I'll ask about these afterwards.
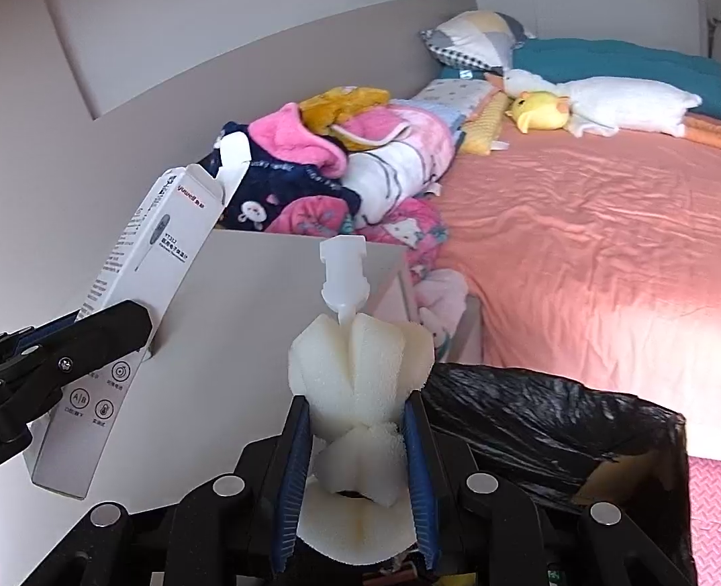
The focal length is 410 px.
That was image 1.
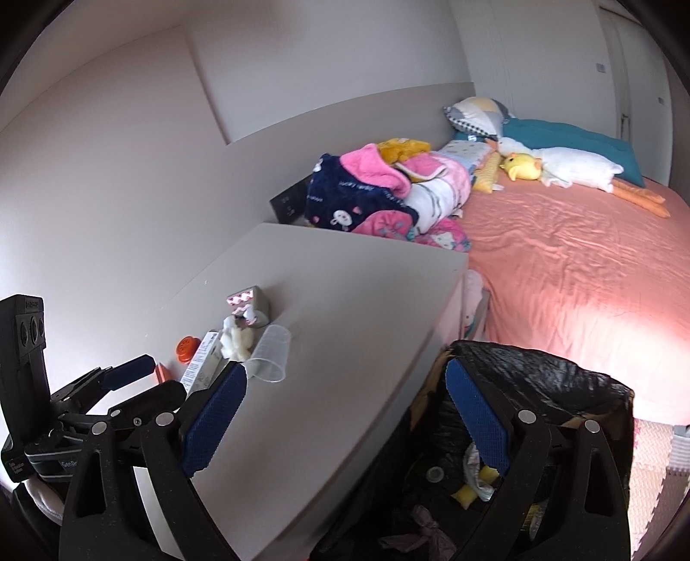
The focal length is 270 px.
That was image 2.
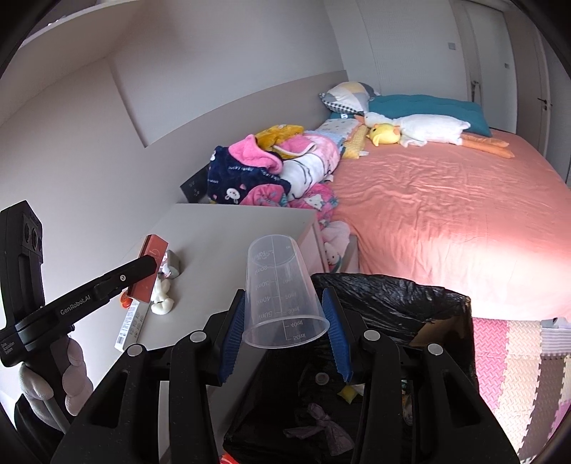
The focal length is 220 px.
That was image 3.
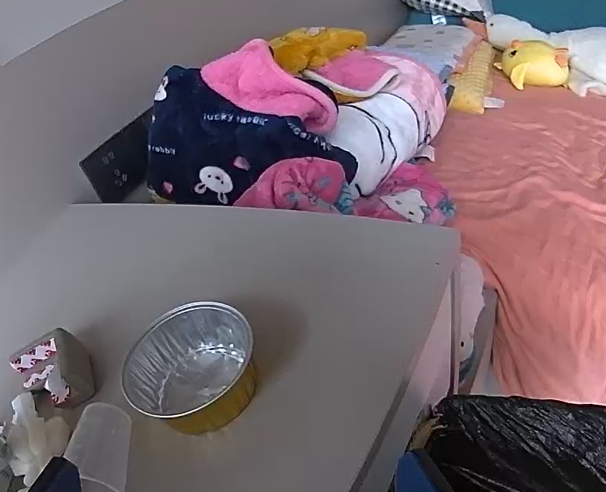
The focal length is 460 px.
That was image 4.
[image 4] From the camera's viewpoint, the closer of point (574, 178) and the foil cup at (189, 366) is the foil cup at (189, 366).
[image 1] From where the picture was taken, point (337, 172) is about 67.1cm away.
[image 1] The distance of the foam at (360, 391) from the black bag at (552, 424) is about 33.5cm.
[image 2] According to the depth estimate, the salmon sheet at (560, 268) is 60.3cm from the camera.
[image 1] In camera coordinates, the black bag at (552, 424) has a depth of 36.5cm.
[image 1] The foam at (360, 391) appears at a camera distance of 11.0cm.
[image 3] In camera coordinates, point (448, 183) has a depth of 77.8cm.
